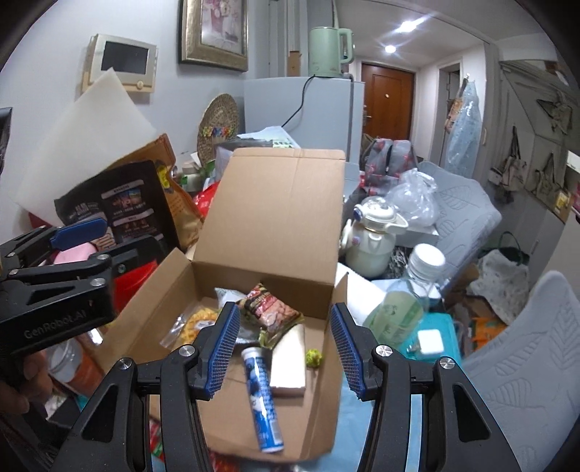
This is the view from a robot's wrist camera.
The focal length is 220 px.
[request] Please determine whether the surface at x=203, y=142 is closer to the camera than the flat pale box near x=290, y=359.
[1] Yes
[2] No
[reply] 2
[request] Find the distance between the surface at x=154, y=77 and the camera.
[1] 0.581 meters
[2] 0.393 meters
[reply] 2
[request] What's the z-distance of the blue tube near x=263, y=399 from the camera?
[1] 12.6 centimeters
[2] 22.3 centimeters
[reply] 2
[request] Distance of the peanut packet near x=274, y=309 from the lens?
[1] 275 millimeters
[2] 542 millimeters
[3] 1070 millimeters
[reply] 1
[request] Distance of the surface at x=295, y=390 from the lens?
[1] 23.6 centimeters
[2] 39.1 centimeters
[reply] 1
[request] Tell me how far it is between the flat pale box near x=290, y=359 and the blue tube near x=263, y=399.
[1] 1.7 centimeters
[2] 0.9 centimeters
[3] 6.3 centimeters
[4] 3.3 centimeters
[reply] 3
